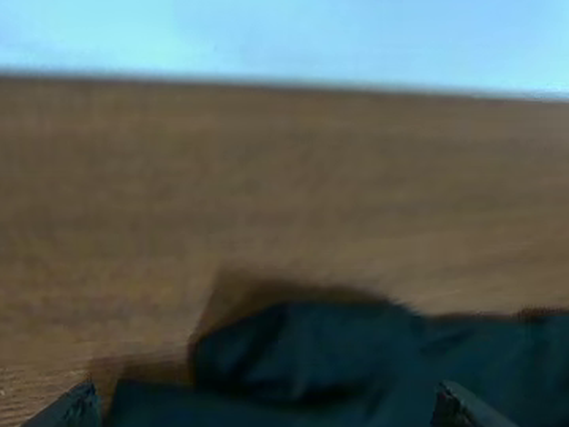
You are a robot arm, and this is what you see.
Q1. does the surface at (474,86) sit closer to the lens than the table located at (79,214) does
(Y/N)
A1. N.

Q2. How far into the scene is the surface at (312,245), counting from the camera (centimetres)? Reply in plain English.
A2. Estimated at 26.1 cm.

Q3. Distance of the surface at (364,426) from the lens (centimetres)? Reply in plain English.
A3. 24.7 cm, roughly.

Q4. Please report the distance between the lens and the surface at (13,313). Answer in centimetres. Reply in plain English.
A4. 19.9 cm from the camera.

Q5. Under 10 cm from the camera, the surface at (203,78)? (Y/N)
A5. N.

